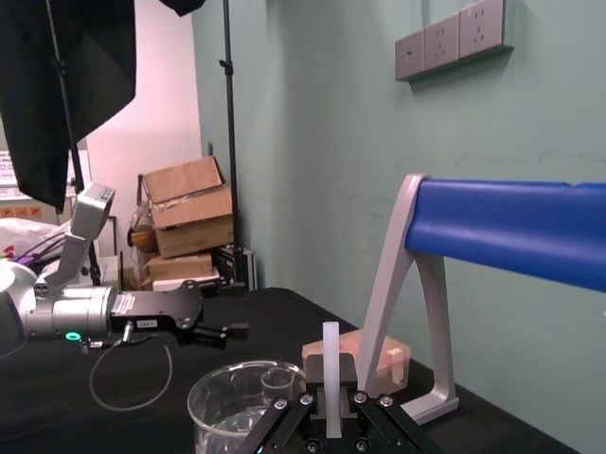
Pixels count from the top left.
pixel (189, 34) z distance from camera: 245.4 centimetres.
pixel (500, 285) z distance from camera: 71.3 centimetres.
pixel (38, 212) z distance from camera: 154.8 centimetres.
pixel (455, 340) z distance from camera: 82.1 centimetres.
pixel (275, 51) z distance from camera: 143.2 centimetres.
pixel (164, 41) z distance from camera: 239.4 centimetres.
